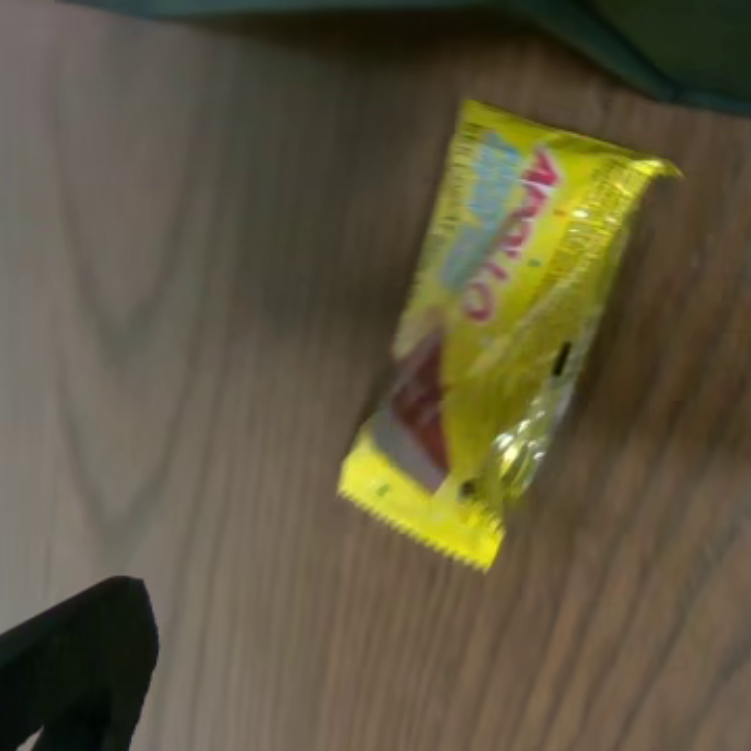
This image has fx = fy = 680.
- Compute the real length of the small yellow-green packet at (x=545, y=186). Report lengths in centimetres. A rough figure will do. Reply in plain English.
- I'd guess 11 centimetres.
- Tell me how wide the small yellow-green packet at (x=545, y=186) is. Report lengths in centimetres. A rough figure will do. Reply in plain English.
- roughly 5 centimetres
